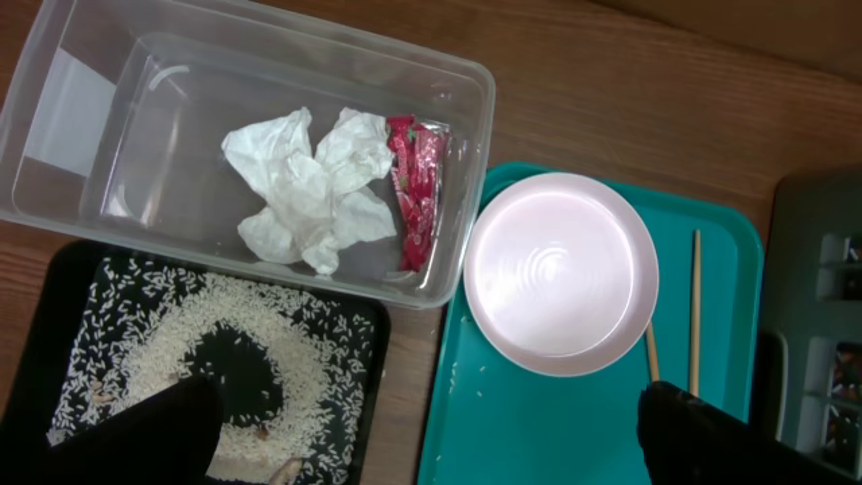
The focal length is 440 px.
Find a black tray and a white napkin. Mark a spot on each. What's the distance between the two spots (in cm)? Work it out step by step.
Black tray: pixel (34, 396), depth: about 35.2 cm
White napkin: pixel (321, 214), depth: about 36.1 cm
Offset across the image: about 27.4 cm
Depth offset = 36.1 - 35.2 = 0.9 cm
Total distance = sqrt(offset across the image^2 + depth offset^2) = sqrt(27.4^2 + 0.9^2) = 27.4 cm
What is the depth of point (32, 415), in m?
0.352
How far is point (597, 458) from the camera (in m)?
0.407
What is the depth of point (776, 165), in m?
0.464
